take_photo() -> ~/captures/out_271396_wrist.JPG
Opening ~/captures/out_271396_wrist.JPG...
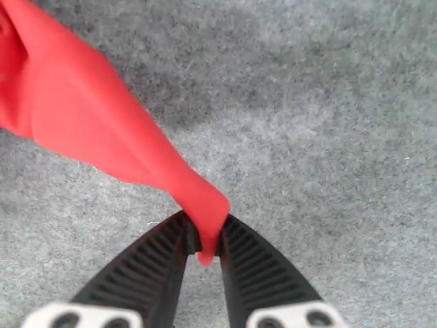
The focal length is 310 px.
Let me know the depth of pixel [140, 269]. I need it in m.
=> ~0.093 m
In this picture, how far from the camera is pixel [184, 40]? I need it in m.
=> ~0.183 m
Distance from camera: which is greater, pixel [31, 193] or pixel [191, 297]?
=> pixel [191, 297]
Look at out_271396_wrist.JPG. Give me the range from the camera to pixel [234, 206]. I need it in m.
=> ~0.225 m
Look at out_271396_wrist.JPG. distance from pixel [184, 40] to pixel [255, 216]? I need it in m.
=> ~0.129 m
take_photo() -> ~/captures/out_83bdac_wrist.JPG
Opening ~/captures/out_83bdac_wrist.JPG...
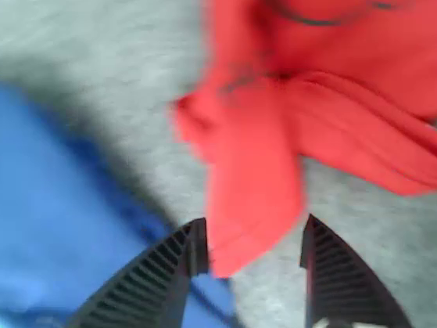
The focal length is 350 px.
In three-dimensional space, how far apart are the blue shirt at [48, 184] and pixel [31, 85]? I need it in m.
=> ~0.083 m
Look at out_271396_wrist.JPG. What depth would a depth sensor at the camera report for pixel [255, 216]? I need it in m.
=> ~0.229 m
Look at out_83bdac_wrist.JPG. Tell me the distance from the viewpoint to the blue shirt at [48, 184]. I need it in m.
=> ~0.193 m
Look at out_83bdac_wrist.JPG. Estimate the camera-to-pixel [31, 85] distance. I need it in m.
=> ~0.236 m
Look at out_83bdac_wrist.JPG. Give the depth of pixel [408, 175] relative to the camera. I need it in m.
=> ~0.187 m
